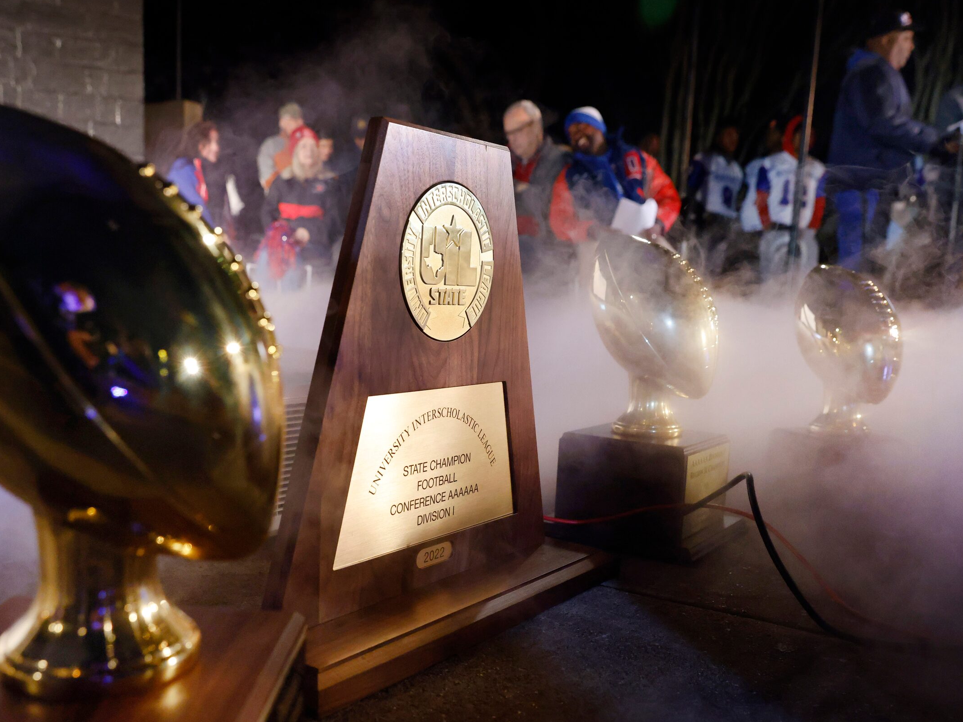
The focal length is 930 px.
- The second gold football trophy @ (649,430), length end to end? (in centimeters) Just the number.
= 38.9
- Estimate the actual length of the engraved brass plate @ (425,469). (in centimeters) Just the number.
= 22.6
- What size is the wooden stand @ (409,360) along its longest edge? (in centimeters) Just the number.
= 49.1
